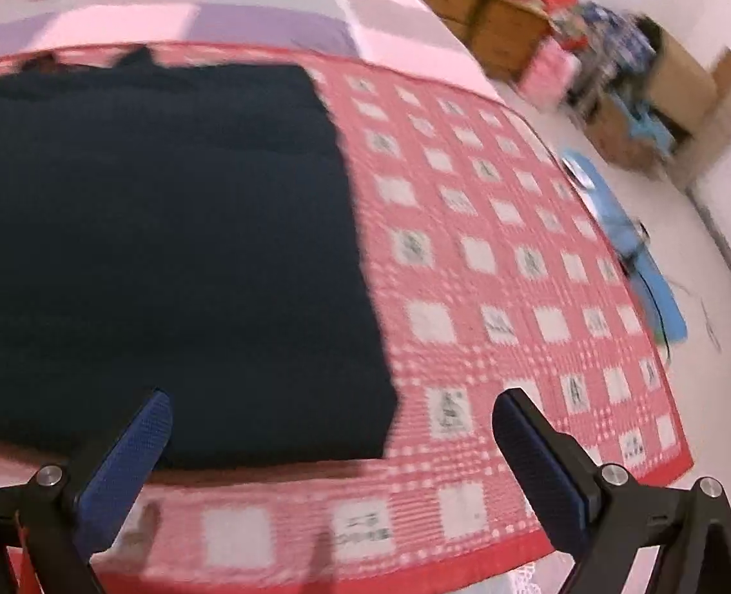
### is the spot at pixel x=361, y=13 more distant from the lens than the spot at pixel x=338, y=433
Yes.

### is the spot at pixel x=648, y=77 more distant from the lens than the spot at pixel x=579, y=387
Yes.

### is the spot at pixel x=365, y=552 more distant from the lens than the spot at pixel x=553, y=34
No.

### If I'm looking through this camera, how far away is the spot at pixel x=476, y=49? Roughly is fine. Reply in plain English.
173 cm, roughly.

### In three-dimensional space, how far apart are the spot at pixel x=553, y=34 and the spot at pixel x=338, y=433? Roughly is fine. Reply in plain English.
237 cm

